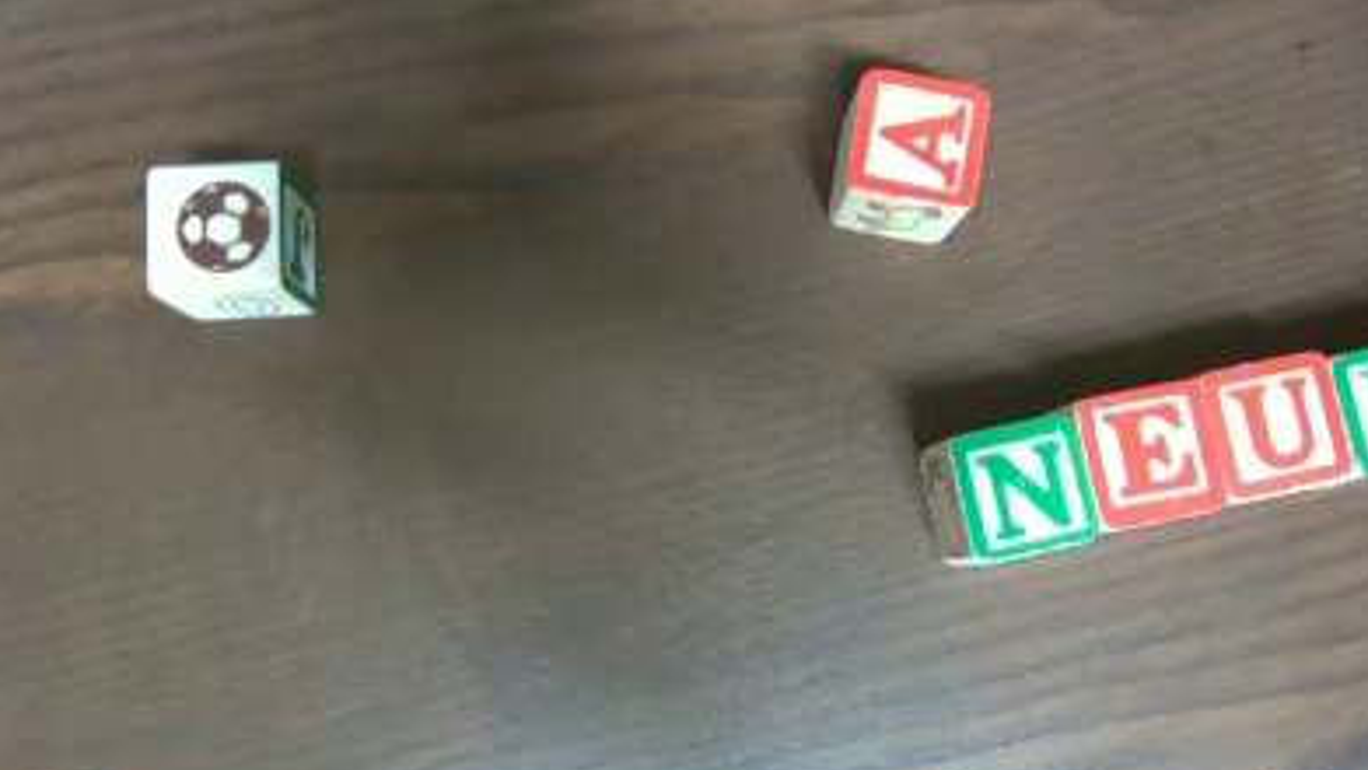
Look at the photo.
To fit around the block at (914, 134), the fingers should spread three centimetres.
